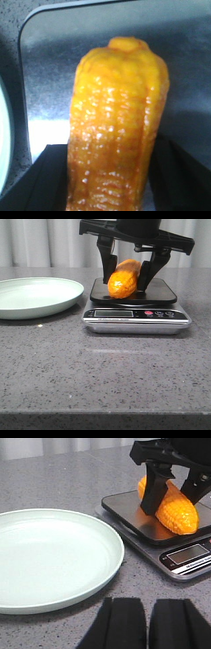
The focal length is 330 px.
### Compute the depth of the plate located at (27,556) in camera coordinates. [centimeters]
The depth is 41.4 cm.

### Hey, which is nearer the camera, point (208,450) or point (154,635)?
Point (154,635) is the nearer one.

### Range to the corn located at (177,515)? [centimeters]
It's roughly 39.6 cm from the lens.

